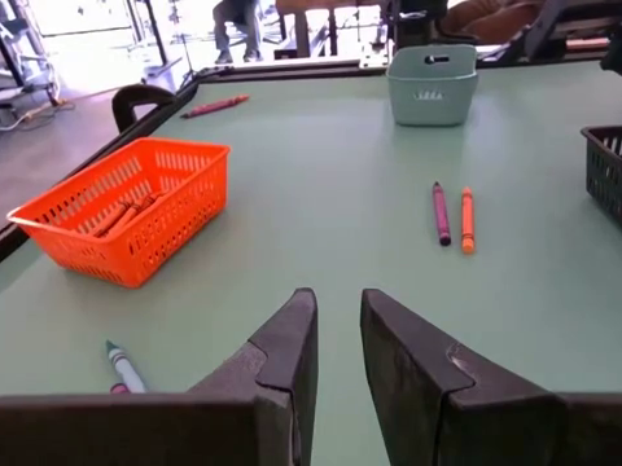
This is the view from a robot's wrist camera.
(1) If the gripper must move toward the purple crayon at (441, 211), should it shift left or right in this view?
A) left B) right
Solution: B
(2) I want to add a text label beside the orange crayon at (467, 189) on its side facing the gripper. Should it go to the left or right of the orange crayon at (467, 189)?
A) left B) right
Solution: A
